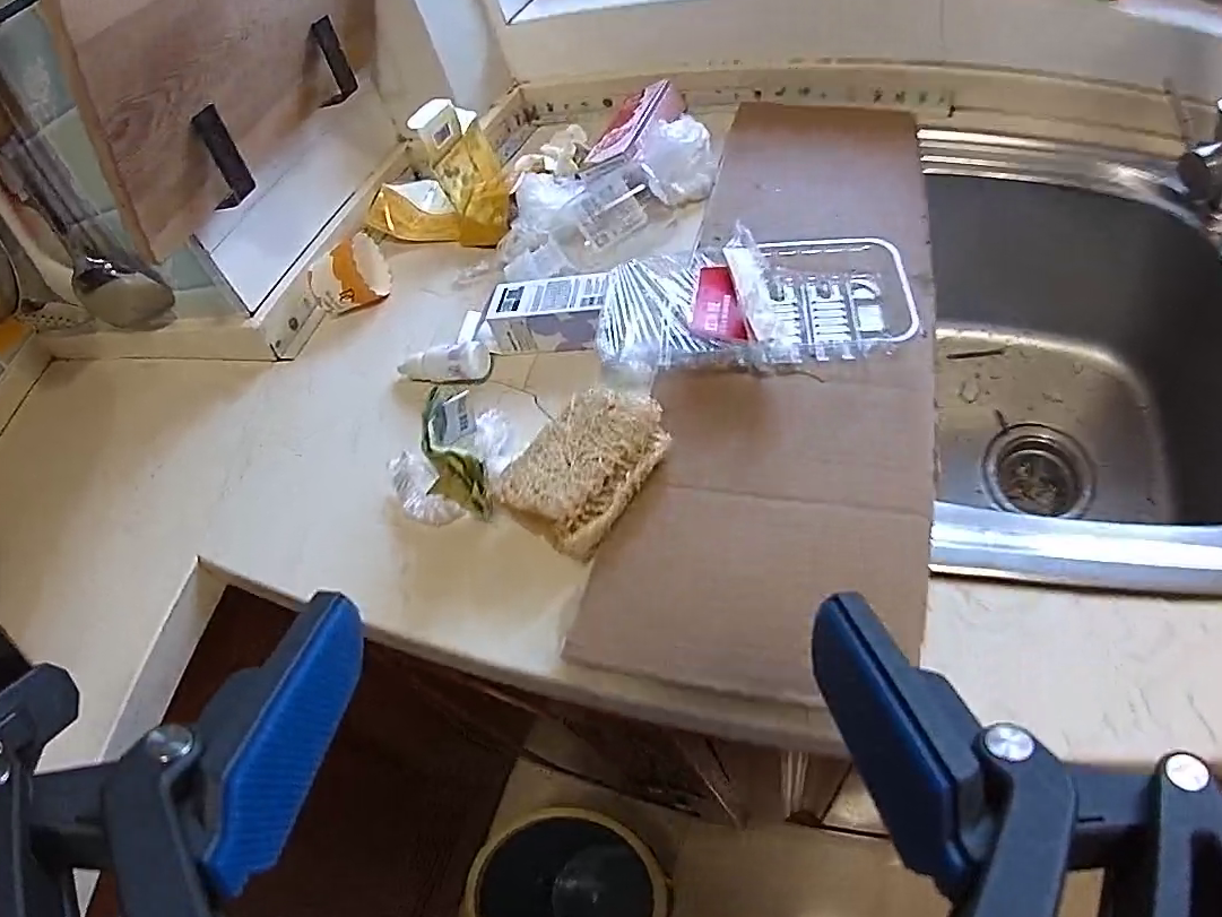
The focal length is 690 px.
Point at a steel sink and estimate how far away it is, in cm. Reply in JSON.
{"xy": [1094, 337], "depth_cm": 53.7}
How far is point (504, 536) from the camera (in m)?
0.375
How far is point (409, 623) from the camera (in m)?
0.354
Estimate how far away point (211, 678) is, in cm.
44.7
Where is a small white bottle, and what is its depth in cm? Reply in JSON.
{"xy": [456, 360], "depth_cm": 44.2}
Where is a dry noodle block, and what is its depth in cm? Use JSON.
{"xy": [586, 467], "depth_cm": 34.5}
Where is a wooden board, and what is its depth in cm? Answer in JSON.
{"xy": [224, 20], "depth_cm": 37.5}
